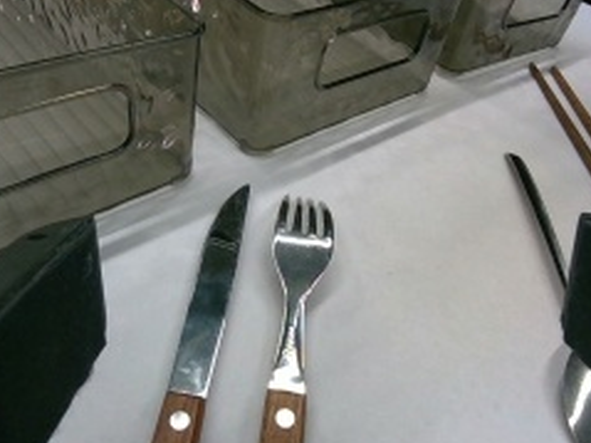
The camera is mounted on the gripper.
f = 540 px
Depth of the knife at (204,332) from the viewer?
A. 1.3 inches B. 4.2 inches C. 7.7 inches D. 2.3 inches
C
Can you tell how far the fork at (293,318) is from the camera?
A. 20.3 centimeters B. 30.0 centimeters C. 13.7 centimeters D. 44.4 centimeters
A
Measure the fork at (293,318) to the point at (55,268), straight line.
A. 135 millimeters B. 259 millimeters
A
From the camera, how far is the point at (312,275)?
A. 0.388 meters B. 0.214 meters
B
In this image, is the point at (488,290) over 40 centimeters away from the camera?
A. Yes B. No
B
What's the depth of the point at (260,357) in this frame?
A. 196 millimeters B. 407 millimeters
A
